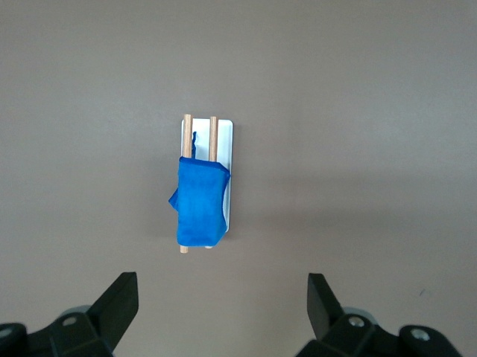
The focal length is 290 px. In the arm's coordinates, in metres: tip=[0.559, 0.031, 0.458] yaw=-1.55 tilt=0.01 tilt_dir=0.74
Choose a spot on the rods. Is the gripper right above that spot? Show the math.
Rods: at (212, 137)
Where the gripper would land: (237, 193)
Offset right in the image ≈ -0.041 m
Offset up in the image ≈ 0.112 m
Image right, in the arm's axes = (cos(yaw), sin(yaw)) = (cos(-1.55), sin(-1.55)) = (0.021, -1.000)
Image up, in the arm's axes = (-sin(yaw), cos(yaw)) = (1.000, 0.021)
Move = offset right × image right + offset up × image up = -0.041 × (0.021, -1.000) + 0.112 × (1.000, 0.021) = (0.111, 0.043) m
Goal = tip + move = (0.559, 0.031) + (0.111, 0.043) = (0.670, 0.074) m
Length of the move = √(0.111² + 0.043²) = 0.119 m
Lined up (within 0.02 m)? 0.119 ≥ 0.02, so no
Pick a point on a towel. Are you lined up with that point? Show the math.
Towel: at (201, 202)
Where the gripper would land: (237, 193)
Offset right in the image ≈ -0.062 m
Offset up in the image ≈ -0.002 m
Image right, in the arm's axes = (cos(yaw), sin(yaw)) = (cos(-1.55), sin(-1.55)) = (0.021, -1.000)
Image up, in the arm's axes = (-sin(yaw), cos(yaw)) = (1.000, 0.021)
Move = offset right × image right + offset up × image up = -0.062 × (0.021, -1.000) + (-0.002) × (1.000, 0.021) = (-0.003, 0.062) m
Goal = tip + move = (0.559, 0.031) + (-0.003, 0.062) = (0.556, 0.093) m
Length of the move = √((-0.003)² + 0.062²) = 0.062 m
Lined up (within 0.02 m)? 0.062 ≥ 0.02, so no
